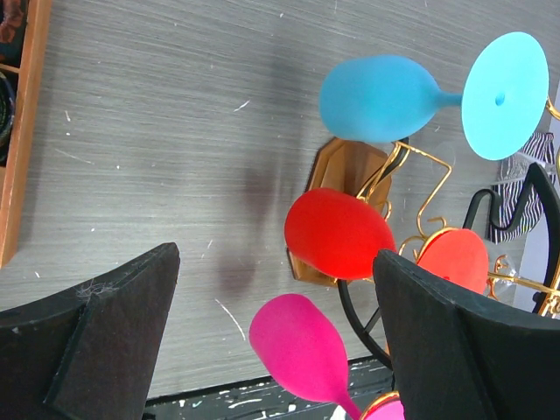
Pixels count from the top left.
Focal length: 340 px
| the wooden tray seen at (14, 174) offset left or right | left: 9.0 inches |
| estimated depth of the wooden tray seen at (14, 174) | 11.6 inches |
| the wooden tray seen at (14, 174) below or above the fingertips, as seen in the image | above |
